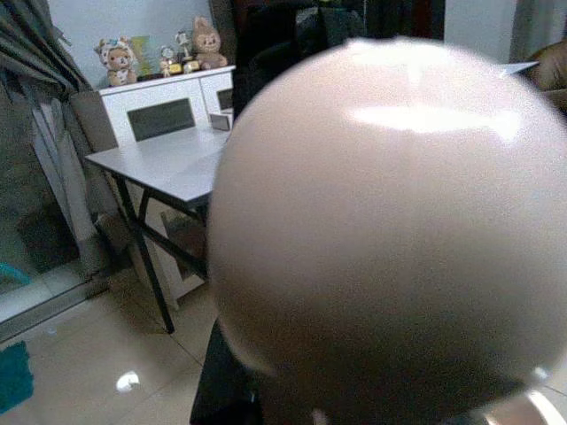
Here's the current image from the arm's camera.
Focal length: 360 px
which nearer the surface at (66, 159) vs the surface at (357, 347): The surface at (357, 347)
the surface at (154, 394) camera depth: 101.8 centimetres
the surface at (123, 107) camera depth: 108.1 centimetres
distance camera to the surface at (390, 95): 5.7 centimetres
the surface at (195, 65) z-depth: 145.9 centimetres
the surface at (235, 224) distance from lens: 6.3 centimetres
